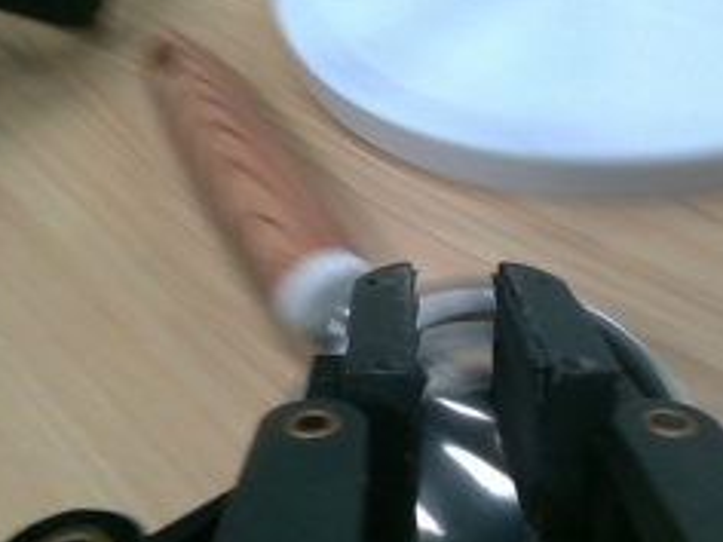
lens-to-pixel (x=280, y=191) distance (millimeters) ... 151
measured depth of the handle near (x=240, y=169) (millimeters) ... 158
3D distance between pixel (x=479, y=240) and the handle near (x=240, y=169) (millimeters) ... 57
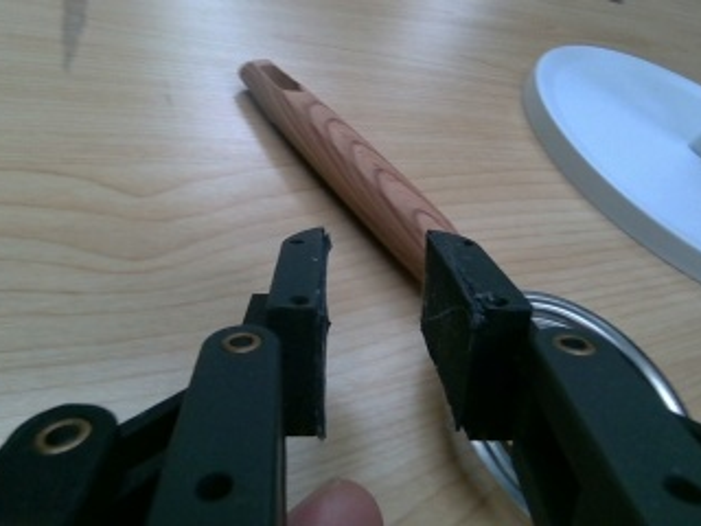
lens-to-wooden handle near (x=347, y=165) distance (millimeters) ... 159
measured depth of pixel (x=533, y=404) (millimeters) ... 75
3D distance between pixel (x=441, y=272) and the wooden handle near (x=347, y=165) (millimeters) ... 76
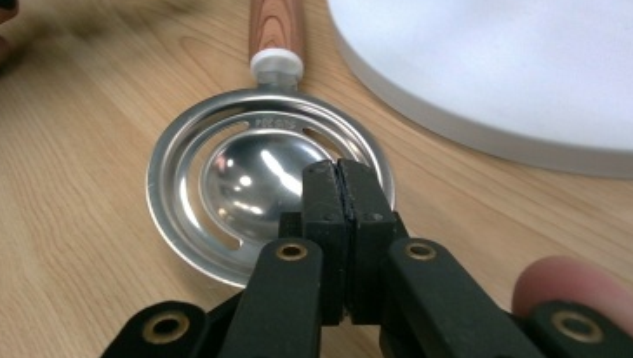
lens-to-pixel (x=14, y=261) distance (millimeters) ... 134
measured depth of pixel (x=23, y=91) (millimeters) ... 192
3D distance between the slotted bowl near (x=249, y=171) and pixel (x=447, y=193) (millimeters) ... 61
